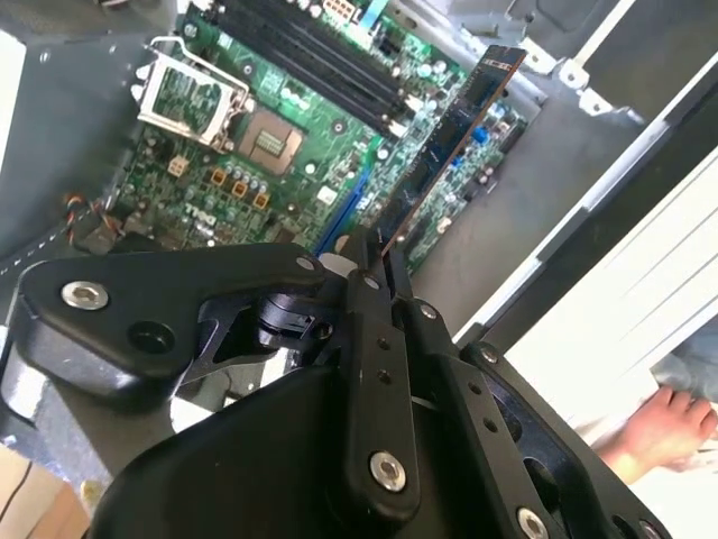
What distance separates the ram at (x=456, y=129) from the camera? -> 14.0 cm
So how far away from us is the spot at (x=200, y=44) in this picture? -> 30.2 cm
Order the spot at (x=403, y=222) and the spot at (x=223, y=17) by distance to the camera: which is closest? -> the spot at (x=403, y=222)
Tell me the distance from the viewpoint to the spot at (x=613, y=166). -> 19.4 cm
Is the spot at (x=252, y=328) in excess of 5 cm from the lens? Answer yes or no. -> yes
Estimate how far from the lens the spot at (x=31, y=258) is. -> 27.7 cm
At what distance from the camera does the spot at (x=471, y=309) appear? -> 28.5 cm
